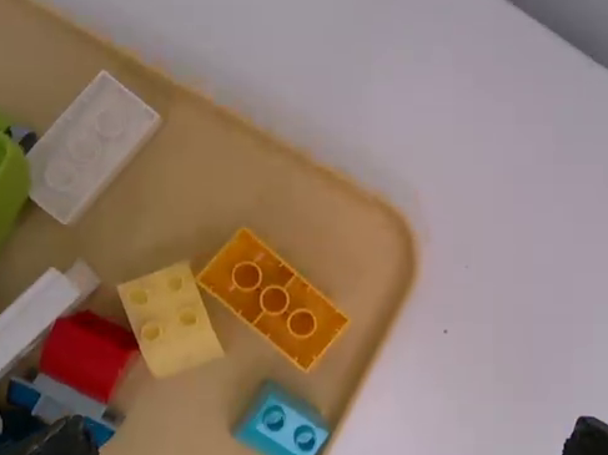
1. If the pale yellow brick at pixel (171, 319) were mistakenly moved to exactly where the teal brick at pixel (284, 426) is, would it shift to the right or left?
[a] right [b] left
[a] right
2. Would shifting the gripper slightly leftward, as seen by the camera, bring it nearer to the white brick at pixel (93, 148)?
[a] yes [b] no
[a] yes
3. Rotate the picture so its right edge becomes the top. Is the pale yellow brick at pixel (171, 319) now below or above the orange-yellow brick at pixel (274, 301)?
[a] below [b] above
[a] below
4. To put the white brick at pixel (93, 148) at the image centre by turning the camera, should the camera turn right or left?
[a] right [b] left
[b] left
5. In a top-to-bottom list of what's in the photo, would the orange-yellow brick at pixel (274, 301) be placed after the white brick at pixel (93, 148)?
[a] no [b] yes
[b] yes
